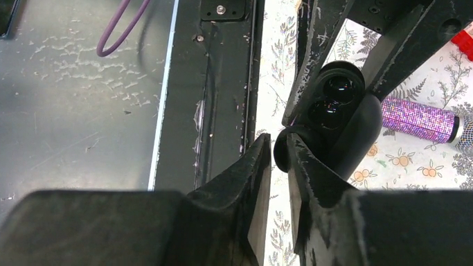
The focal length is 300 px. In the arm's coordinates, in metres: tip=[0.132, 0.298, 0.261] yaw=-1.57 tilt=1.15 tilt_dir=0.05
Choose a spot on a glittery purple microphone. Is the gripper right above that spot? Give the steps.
Glittery purple microphone: pixel (472, 132)
Spot straight below the gripper: (278, 139)
Gap right in the picture ≈ 0.195 m
Gap up in the picture ≈ 0.035 m
Picture right, in the arm's axes = (cos(yaw), sin(yaw)) = (cos(-1.57), sin(-1.57)) = (0.001, -1.000)
Picture up, in the arm's axes = (-sin(yaw), cos(yaw)) = (1.000, 0.001)
Move = gap right · picture right + gap up · picture up = 0.195 · (0.001, -1.000) + 0.035 · (1.000, 0.001) = (0.035, -0.195) m
Goal = tip + move = (0.132, 0.298) + (0.035, -0.195) = (0.167, 0.103) m
Distance to move = √(0.035² + (-0.195)²) = 0.198 m
Lined up (within 0.02 m)? 0.198 ≥ 0.02, so no
